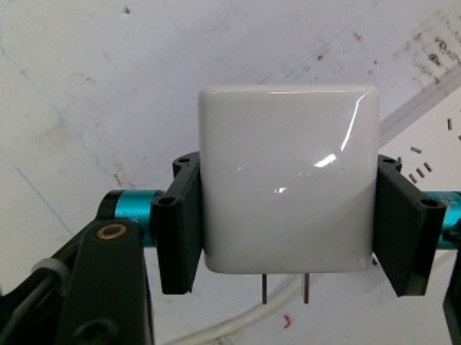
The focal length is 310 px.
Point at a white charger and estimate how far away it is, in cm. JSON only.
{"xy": [290, 135], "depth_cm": 8.9}
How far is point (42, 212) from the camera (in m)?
0.24
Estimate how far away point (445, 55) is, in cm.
23.4
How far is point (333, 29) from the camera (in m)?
0.23
